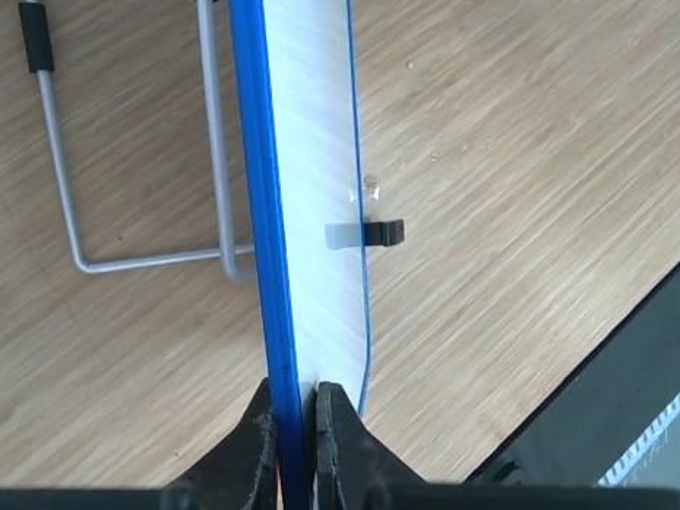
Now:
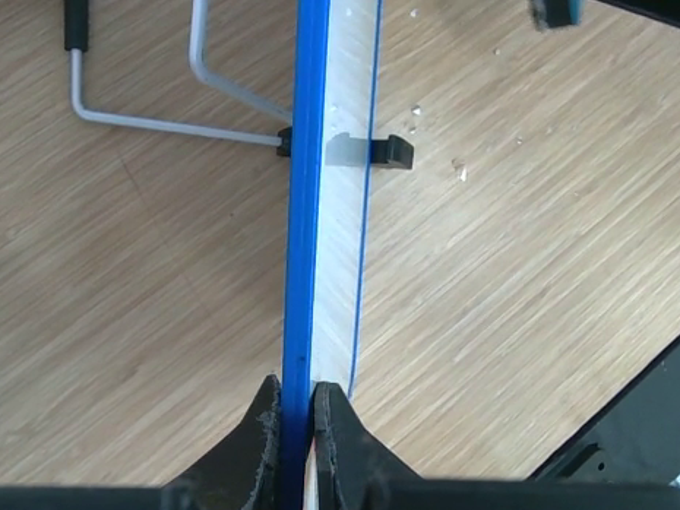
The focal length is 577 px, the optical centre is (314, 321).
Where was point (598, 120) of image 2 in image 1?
[513, 137]
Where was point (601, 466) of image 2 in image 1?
[519, 484]
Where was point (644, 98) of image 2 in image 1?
[557, 116]
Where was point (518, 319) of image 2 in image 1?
[434, 341]
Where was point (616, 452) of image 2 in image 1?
[534, 468]
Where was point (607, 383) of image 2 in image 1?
[524, 401]
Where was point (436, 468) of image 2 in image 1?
hidden
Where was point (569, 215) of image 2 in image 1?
[485, 234]
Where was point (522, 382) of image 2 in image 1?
[440, 404]
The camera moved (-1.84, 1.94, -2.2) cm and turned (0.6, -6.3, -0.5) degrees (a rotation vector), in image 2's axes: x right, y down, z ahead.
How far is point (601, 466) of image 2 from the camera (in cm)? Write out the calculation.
Same point in image 1: (519, 484)
Lens distortion: small
Without the rotation = (519, 484) rotated by (-0.6, 6.3, 0.5) degrees = (593, 501)
Parallax in y = 501 - 466 = 35 px
Pixels from centre = 501 - 321 = 180 px
Depth = (focal length · move down - pixels from centre · move ahead) / parallax = (577 · 1.94 - 180 · (-2.2)) / 35 = (1119.38 - (-396)) / 35 = 1515.38 / 35 = 43.3 cm
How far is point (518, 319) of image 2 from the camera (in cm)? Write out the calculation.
Same point in image 1: (434, 341)
Lens distortion: small
Without the rotation = (434, 341) rotated by (-0.6, 6.3, 0.5) degrees = (502, 349)
Parallax in y = 349 - 319 = 30 px
Pixels from centre = 349 - 321 = 28 px
Depth = (focal length · move down - pixels from centre · move ahead) / parallax = (577 · 1.94 - 28 · (-2.2)) / 30 = (1119.38 - (-61.6)) / 30 = 1180.98 / 30 = 39.4 cm
